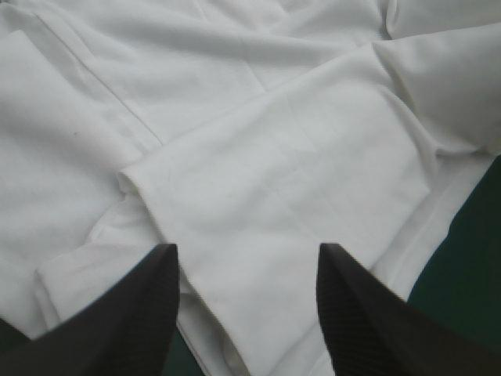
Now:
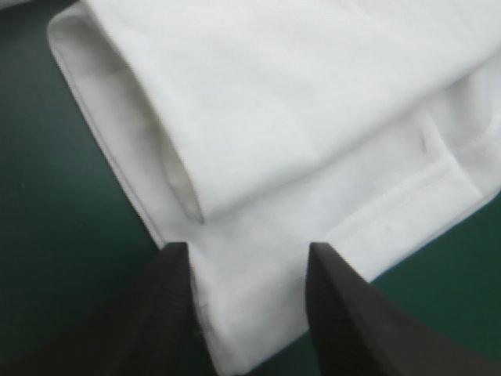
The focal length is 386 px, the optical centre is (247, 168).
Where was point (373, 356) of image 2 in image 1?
on the gripper
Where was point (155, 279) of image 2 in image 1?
on the gripper
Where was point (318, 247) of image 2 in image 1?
on the gripper
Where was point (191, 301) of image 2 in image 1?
on the gripper
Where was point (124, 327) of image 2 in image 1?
on the gripper
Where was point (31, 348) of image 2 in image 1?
on the gripper
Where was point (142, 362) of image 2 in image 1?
on the gripper
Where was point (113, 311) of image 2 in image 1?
on the gripper
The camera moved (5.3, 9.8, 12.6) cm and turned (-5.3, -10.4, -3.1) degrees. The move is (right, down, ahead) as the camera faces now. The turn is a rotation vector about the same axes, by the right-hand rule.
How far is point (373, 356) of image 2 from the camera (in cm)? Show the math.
In image 1: it moves with the camera, so can't triangulate
Estimated depth ≈ 6.5 cm
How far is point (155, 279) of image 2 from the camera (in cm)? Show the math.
In image 1: it moves with the camera, so can't triangulate
Estimated depth ≈ 9.2 cm
